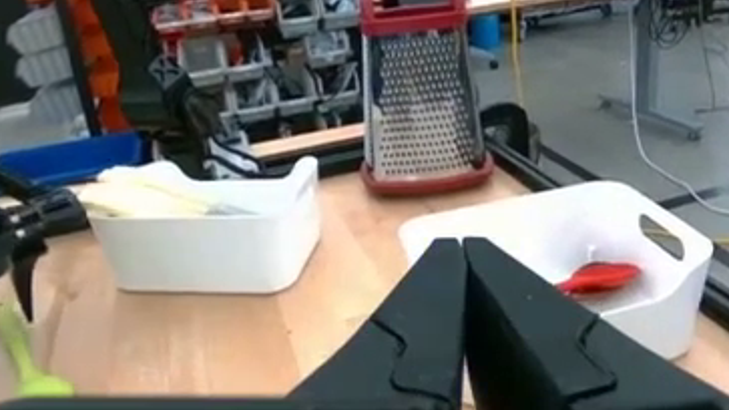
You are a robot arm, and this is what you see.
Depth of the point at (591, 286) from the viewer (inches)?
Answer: About 19.6 in
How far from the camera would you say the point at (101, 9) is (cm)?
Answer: About 66.7 cm
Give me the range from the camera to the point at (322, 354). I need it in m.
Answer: About 0.513 m
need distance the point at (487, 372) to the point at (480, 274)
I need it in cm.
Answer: About 1.3 cm
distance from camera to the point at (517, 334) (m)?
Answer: About 0.073 m
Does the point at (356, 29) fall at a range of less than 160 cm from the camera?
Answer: No
